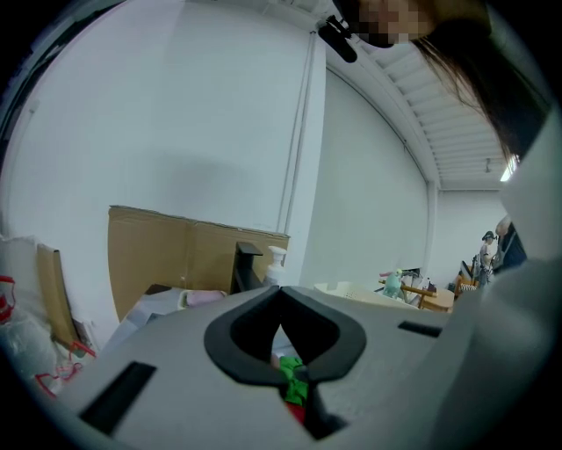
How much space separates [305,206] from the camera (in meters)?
0.495

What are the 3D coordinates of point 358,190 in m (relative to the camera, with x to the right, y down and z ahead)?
(0.615, -0.255, 0.937)

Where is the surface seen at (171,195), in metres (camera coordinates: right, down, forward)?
(-0.333, -0.083, 0.335)

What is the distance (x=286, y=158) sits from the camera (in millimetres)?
486

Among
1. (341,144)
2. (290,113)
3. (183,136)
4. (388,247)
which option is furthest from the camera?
(388,247)

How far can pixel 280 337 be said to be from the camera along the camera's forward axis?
0.307m

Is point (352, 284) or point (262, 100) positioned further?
point (352, 284)

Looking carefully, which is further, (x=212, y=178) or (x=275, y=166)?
(x=275, y=166)

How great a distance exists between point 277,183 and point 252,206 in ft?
0.418

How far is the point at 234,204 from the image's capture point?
1.367 ft

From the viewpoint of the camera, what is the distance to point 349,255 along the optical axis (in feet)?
3.060

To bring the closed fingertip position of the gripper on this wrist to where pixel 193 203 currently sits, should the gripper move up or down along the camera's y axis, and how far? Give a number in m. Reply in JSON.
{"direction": "up", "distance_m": 0.113}

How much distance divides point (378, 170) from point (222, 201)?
1377 mm

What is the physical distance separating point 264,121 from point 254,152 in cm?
14.9

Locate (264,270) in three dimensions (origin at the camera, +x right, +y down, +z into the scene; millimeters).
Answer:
(-52, 159, 425)

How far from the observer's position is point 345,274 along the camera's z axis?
0.929m

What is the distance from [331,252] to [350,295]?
0.329 meters

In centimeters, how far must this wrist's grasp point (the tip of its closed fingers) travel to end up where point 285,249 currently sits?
34.7

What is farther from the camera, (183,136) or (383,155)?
(383,155)

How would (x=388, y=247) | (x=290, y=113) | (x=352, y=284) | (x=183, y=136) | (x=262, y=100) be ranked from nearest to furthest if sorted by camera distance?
(x=183, y=136), (x=262, y=100), (x=290, y=113), (x=352, y=284), (x=388, y=247)

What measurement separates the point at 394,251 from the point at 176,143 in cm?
208.7

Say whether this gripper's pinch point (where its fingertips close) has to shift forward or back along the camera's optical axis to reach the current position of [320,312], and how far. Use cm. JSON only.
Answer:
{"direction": "back", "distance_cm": 4.5}

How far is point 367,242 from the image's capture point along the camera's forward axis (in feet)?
3.353

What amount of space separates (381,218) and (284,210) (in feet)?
3.807

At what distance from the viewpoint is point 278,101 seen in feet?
1.511

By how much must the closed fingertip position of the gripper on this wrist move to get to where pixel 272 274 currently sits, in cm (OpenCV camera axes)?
(-2.7, 7.7, 20.7)

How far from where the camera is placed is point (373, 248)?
3.524ft
